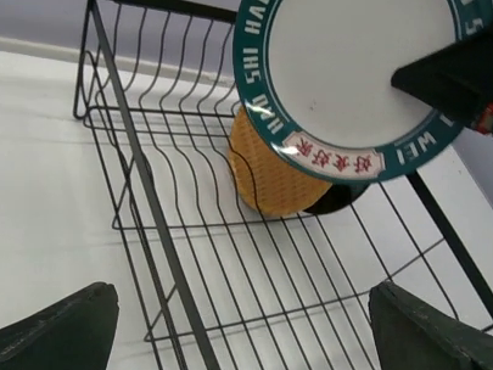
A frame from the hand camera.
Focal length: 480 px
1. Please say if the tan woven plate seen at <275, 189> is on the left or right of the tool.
Right
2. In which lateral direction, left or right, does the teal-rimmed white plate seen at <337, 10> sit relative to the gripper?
Right
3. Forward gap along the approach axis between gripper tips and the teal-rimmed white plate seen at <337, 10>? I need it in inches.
10.8in
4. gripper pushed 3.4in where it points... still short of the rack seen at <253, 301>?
Yes
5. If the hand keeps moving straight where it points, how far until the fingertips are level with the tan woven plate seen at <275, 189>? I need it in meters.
0.307m
